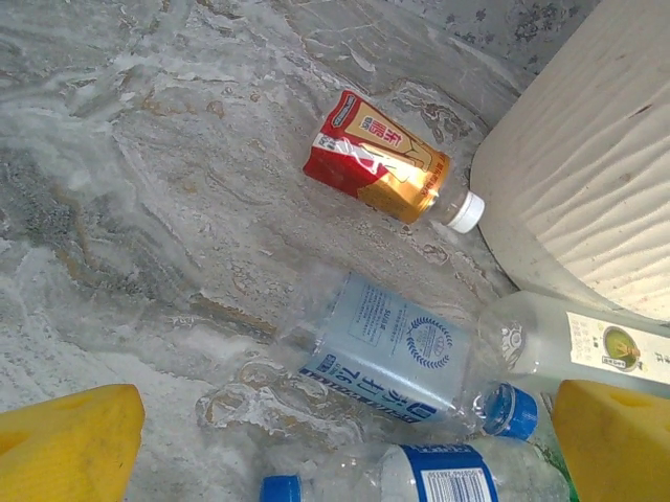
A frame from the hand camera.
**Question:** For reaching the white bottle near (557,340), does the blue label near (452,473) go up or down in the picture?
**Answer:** up

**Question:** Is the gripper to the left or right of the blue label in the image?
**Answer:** left

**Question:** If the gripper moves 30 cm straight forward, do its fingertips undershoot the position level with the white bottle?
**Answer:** No.

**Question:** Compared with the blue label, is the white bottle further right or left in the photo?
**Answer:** right

